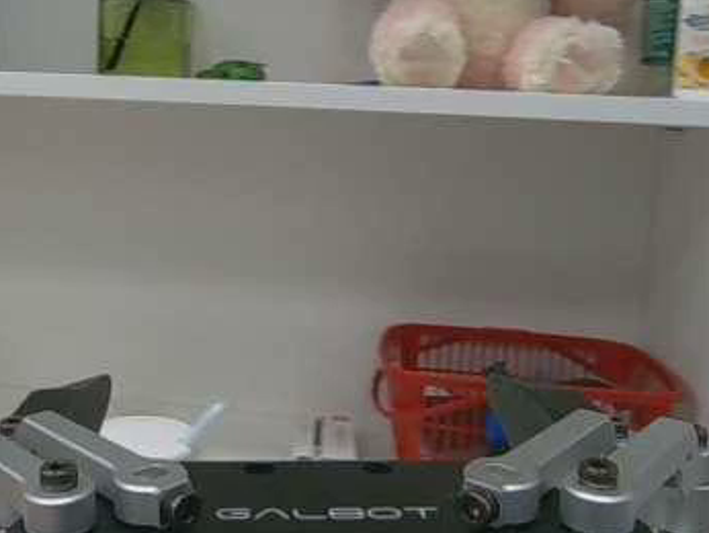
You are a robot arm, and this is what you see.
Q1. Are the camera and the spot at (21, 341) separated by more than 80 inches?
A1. No

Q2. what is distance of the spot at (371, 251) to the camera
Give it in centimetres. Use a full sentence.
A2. The camera is separated from the spot at (371, 251) by 84.1 centimetres.

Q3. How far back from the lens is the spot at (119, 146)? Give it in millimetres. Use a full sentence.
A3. The spot at (119, 146) has a depth from the camera of 834 millimetres.

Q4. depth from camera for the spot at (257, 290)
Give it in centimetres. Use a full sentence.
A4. Seen from the camera, the spot at (257, 290) lies at a depth of 85.4 centimetres.

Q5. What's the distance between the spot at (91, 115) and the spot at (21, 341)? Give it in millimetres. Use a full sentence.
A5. The segment joining the spot at (91, 115) and the spot at (21, 341) has a length of 266 millimetres.

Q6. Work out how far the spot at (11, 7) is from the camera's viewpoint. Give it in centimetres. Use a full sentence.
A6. The estimated depth of the spot at (11, 7) from the camera is 80.8 centimetres.

